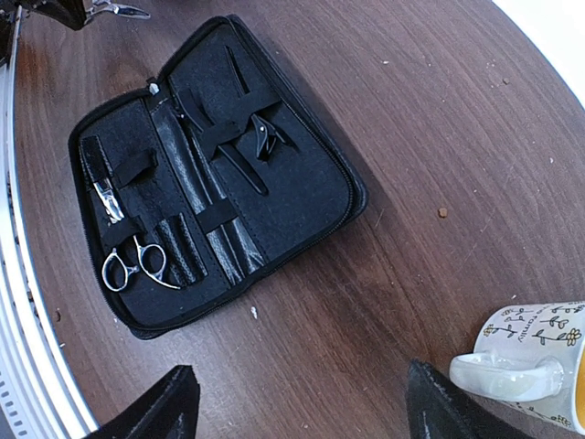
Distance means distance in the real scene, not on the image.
The vector from the spot at pixel (457, 414) to the spot at pixel (536, 339) has a length of one hundred fifty-two millimetres.
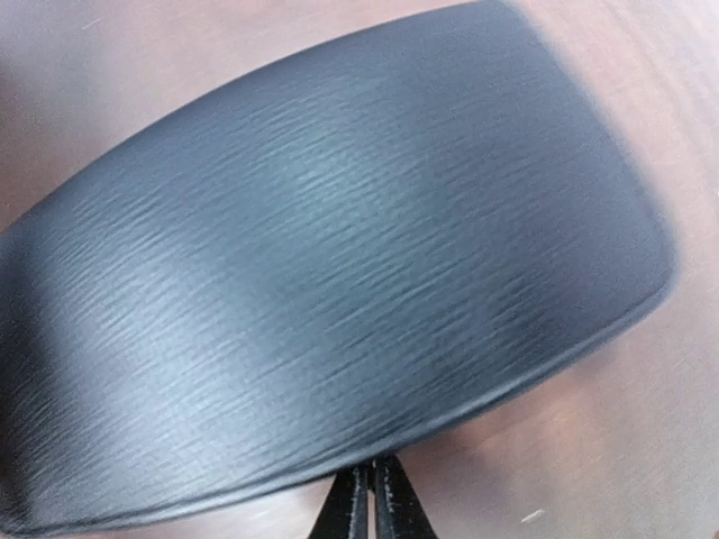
The vector from the spot at pixel (139, 219) to the spot at pixel (640, 106) has a length of one hundred eighty-seven millimetres.
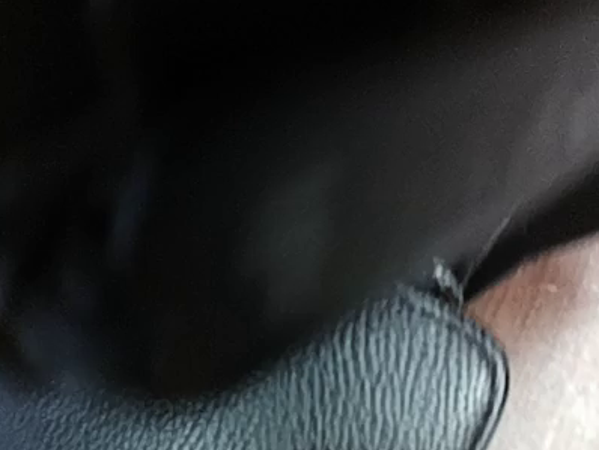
The vector from the spot at pixel (410, 330) to the spot at pixel (366, 357) has a length of eleven millimetres.
